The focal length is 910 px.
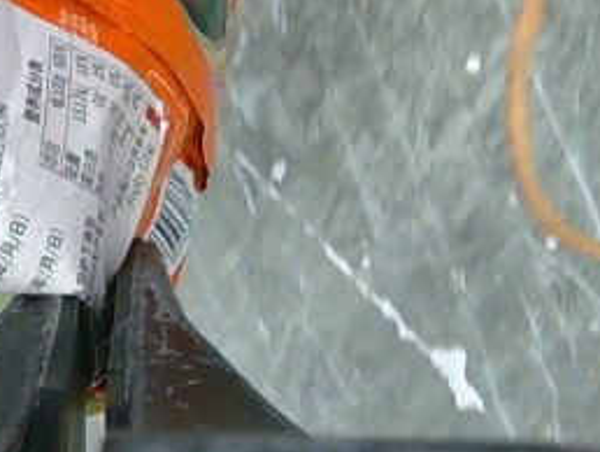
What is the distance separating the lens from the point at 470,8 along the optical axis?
1.523 ft

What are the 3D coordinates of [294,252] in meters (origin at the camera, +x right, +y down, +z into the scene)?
(-0.004, 0.012, 0.439)

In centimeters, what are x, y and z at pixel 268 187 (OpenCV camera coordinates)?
(-1.6, -1.9, 43.6)

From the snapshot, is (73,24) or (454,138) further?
(454,138)

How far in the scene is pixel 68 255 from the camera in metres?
0.11

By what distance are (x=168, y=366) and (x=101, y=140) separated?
0.04 m

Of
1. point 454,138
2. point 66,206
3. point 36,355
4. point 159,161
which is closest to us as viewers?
point 36,355

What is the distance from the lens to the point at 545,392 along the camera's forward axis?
1.556 feet

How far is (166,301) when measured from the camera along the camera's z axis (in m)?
0.11

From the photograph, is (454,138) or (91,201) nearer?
(91,201)

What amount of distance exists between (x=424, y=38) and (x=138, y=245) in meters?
0.35

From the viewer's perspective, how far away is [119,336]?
10.2 centimetres

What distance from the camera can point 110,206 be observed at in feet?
0.41

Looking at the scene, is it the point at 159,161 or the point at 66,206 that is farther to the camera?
the point at 159,161

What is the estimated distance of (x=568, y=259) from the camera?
0.48 m

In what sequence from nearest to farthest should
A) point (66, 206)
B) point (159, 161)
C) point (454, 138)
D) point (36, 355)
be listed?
point (36, 355)
point (66, 206)
point (159, 161)
point (454, 138)

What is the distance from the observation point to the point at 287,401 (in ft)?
1.44

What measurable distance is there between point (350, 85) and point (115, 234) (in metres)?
0.33

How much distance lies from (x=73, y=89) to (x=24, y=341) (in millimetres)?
39

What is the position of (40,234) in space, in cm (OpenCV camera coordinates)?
(-3.2, 0.1, 11.1)

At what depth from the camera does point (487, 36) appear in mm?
467

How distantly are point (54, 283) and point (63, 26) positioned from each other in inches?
1.40

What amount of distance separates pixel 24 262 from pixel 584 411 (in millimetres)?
416
